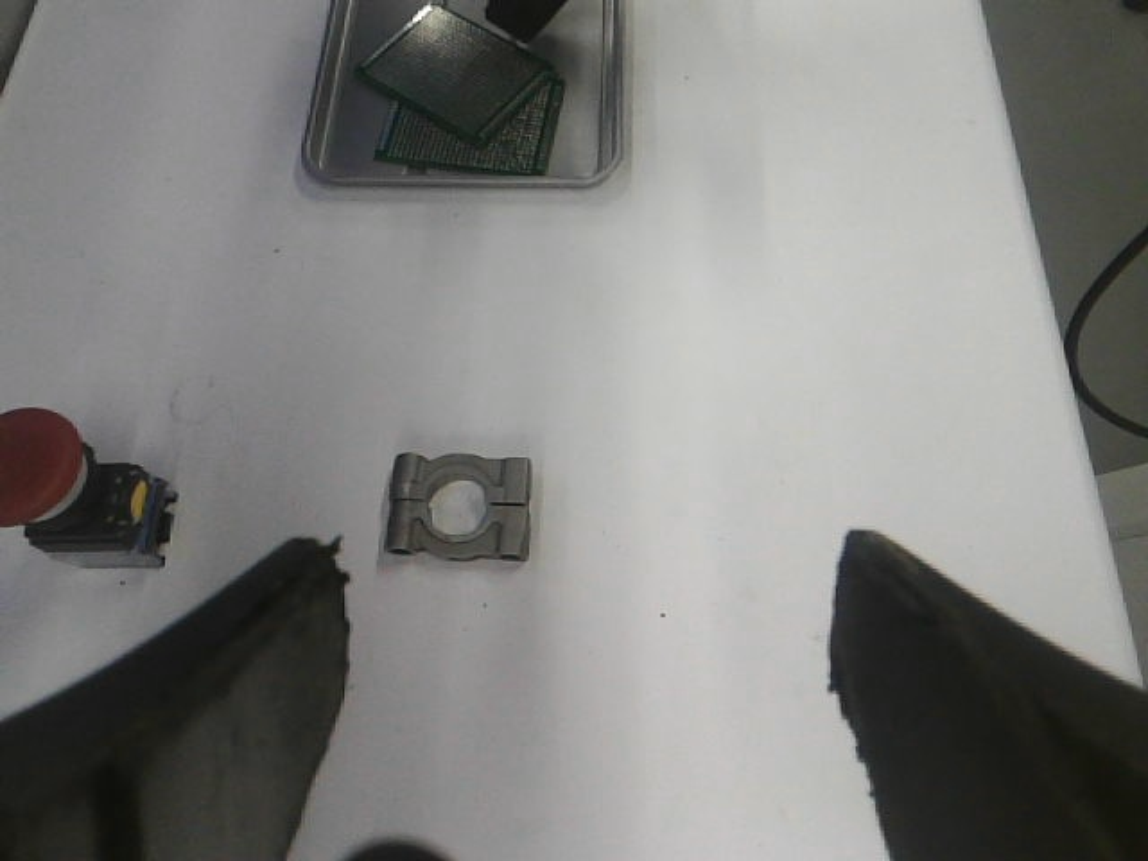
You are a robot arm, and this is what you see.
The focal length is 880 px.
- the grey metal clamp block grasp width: 2.0 inches
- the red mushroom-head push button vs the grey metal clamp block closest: the red mushroom-head push button
